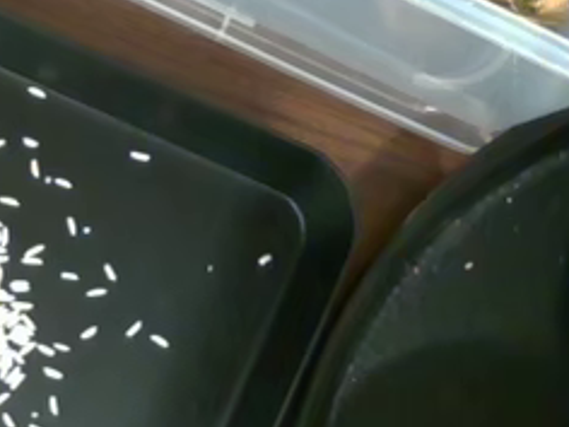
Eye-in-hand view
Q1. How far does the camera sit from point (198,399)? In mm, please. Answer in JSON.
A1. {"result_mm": 278}

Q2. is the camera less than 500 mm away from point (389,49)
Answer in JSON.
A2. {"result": true}

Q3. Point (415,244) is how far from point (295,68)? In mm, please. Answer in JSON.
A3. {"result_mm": 78}

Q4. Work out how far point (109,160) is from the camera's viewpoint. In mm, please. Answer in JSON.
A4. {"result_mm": 283}

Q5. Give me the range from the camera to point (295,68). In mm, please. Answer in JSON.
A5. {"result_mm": 295}

